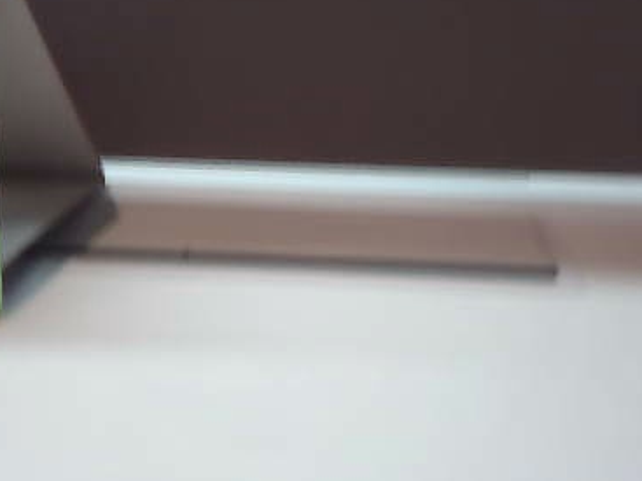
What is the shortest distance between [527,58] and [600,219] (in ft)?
0.446

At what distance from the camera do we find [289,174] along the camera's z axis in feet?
2.245

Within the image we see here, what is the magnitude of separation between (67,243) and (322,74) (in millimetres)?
226

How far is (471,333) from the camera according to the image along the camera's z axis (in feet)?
1.539

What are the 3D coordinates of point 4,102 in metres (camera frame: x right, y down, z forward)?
(-0.186, -0.081, 0.465)

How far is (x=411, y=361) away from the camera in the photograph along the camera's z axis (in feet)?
1.447

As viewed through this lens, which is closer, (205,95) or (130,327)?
(130,327)

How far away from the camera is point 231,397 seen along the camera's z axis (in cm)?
40.6

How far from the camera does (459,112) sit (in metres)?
0.615

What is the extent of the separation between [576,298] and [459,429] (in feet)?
0.529

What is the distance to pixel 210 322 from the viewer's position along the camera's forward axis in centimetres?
46.9

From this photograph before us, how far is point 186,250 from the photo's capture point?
55.2 centimetres

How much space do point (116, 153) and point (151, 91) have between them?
6.1 centimetres

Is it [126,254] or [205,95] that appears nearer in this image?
[126,254]

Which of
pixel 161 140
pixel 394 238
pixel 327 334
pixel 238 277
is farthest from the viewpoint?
pixel 161 140

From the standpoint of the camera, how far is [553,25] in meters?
0.581

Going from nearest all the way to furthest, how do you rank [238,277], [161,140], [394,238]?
[238,277] < [394,238] < [161,140]

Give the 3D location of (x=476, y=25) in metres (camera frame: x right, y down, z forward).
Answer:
(0.113, -0.156, 0.583)

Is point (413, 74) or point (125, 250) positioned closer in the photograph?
point (125, 250)

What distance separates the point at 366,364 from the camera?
436 mm

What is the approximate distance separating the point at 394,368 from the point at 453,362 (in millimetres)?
34

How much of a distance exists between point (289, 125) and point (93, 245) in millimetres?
179

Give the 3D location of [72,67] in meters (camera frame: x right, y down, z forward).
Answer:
(-0.190, -0.133, 0.607)
